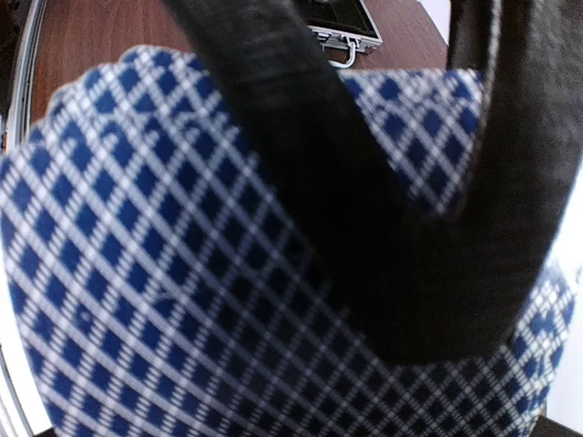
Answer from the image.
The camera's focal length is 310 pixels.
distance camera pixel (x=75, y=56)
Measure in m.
Around 0.231 m.

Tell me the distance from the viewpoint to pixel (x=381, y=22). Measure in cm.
Looks like 44.3 cm.

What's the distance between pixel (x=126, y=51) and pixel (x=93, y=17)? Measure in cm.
Best guess: 7.5 cm.

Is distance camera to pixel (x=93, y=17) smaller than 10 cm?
no

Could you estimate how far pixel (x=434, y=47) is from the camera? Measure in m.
Looks like 0.499 m.

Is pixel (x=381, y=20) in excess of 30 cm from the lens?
yes

